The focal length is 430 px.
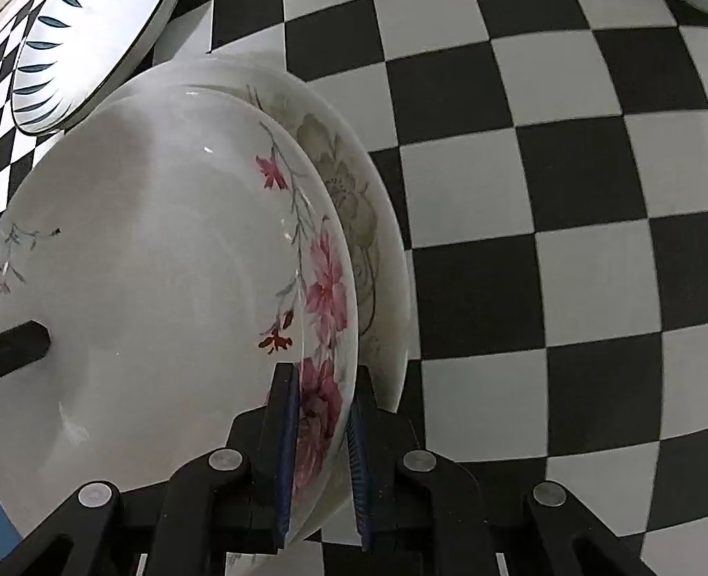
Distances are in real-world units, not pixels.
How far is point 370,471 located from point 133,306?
5.12 inches

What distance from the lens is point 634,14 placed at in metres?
0.119

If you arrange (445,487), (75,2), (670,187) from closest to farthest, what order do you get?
(445,487), (670,187), (75,2)

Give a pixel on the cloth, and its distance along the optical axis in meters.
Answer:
(599, 186), 0.127 meters

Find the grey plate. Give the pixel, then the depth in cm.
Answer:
(357, 207), 12.1 cm

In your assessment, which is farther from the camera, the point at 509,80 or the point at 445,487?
the point at 509,80

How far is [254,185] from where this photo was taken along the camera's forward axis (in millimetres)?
138

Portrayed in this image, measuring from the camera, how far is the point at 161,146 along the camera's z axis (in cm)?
14.4

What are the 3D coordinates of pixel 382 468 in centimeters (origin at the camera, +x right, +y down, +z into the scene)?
(0.6, 3.5, 7.9)

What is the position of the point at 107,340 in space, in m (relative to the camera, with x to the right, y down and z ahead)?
(-0.107, 0.024, 0.164)

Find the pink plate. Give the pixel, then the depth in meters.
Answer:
(170, 269), 0.156 meters

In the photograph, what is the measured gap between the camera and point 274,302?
14.0 centimetres

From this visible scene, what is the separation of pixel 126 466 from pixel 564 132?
0.213m

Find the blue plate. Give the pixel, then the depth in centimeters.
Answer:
[101, 20], 21.7 centimeters

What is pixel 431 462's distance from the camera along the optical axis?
0.254 ft

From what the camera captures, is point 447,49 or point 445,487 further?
point 447,49

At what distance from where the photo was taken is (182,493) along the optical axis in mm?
66

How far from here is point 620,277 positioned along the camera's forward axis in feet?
0.407

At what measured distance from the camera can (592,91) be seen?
0.127 metres

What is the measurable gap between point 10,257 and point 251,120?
0.141m

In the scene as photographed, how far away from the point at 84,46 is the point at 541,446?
352 millimetres
